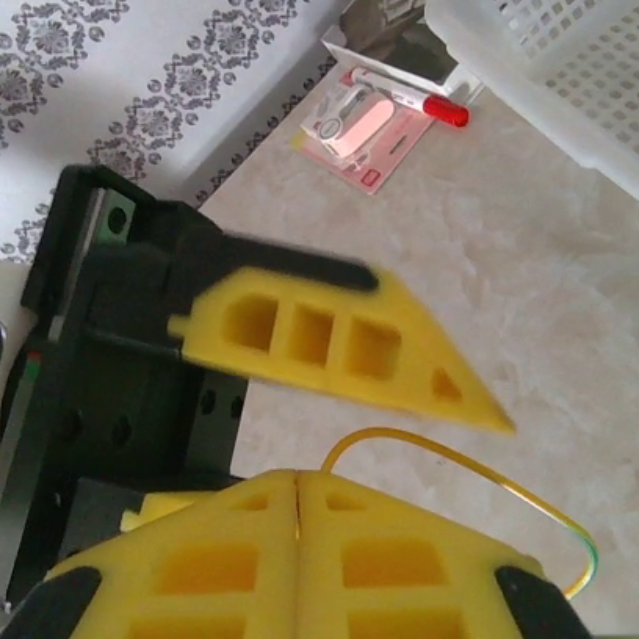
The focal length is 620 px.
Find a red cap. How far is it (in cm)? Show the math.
Position in the image: (437, 107)
Opposite edges: (425, 102), (468, 120)
Span in the image = √((468 - 425)² + (120 - 102)²) = 47 px
True span ≈ 3.8 cm
Distance from the camera = focal length × true span / span in the image = 620 × 3.8 / 47 = 50.1 cm
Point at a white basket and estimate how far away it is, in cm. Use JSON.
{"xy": [622, 13], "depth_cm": 44.2}
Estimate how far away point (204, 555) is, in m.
0.07
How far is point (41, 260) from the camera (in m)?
0.14
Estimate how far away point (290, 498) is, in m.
0.08
